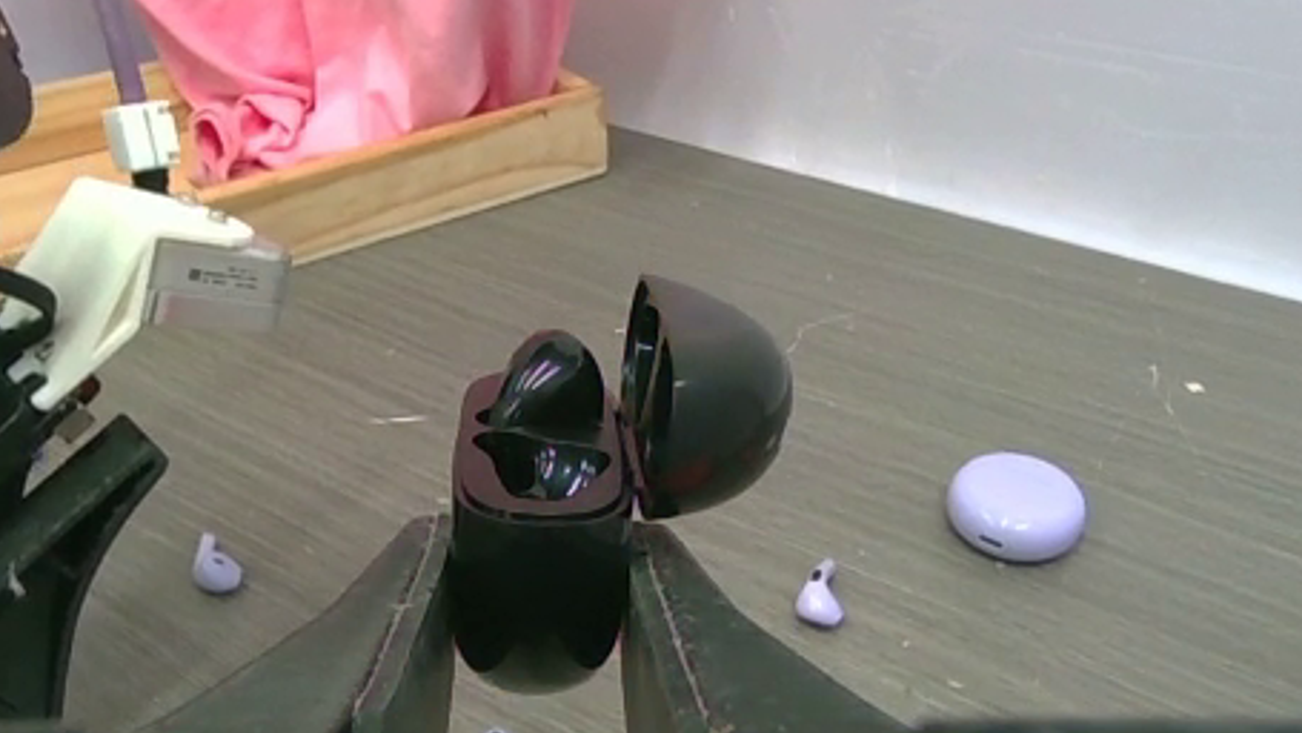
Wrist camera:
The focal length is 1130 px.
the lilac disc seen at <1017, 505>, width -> About 1.9 inches
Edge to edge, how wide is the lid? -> About 0.8 inches
